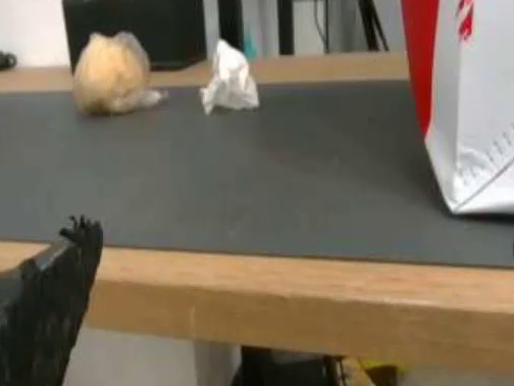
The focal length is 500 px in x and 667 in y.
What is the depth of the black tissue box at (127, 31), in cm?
82.2
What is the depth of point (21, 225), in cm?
31.0
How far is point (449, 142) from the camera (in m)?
0.26
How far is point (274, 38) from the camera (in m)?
1.56
